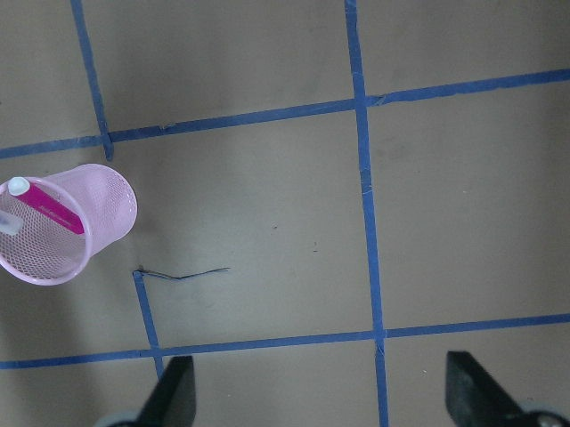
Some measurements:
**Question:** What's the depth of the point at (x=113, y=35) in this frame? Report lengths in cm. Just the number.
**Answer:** 37.9

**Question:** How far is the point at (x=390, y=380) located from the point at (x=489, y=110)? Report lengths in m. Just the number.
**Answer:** 0.298

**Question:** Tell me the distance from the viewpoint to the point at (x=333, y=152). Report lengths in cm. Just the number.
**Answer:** 39.5

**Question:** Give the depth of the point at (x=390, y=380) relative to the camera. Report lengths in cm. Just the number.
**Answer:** 45.8

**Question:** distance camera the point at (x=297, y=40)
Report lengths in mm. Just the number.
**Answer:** 371

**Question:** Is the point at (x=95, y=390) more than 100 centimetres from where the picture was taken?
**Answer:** no

